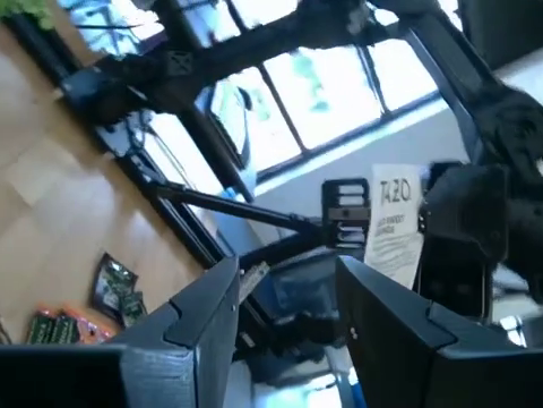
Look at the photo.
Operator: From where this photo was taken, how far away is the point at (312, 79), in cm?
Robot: Approx. 285.3 cm
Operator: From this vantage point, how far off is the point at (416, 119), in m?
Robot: Approx. 2.818 m
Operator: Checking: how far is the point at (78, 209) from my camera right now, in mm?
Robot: Approx. 441 mm
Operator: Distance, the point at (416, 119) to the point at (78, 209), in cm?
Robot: Approx. 280.0 cm
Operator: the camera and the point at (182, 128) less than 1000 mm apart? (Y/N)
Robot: Y
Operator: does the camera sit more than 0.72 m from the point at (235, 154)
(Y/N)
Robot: Y
